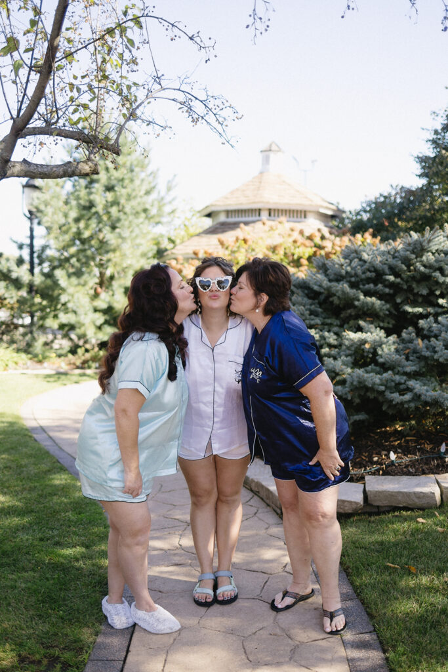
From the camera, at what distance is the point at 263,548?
388 centimetres

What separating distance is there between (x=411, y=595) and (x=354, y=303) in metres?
2.86

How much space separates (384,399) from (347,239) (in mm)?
4003

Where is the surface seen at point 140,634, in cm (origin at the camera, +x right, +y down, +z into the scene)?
(-43, 154, 288)

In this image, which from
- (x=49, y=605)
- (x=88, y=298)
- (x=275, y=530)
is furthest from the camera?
(x=88, y=298)

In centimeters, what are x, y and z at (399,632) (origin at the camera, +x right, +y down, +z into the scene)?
(86, 146, 273)

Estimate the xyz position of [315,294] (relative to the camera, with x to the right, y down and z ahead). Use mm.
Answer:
(962, -439, 5863)

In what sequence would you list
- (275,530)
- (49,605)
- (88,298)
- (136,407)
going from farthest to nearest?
(88,298) > (275,530) > (49,605) > (136,407)

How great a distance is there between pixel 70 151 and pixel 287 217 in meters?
7.14

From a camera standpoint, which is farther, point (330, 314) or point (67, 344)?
point (67, 344)

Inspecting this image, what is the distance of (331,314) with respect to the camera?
5668mm

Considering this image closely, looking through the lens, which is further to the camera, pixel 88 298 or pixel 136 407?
pixel 88 298

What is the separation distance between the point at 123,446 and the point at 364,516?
2.38 meters

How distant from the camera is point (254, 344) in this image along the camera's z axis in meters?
2.91

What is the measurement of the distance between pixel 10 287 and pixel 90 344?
2.58 m

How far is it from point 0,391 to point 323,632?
348 inches

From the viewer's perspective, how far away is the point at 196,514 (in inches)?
127

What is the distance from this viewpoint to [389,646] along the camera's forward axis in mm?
2656

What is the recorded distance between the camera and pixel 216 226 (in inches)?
732

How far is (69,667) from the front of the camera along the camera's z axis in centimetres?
260

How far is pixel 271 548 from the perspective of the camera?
153 inches

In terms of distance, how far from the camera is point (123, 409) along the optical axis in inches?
101

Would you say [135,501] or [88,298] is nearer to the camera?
[135,501]
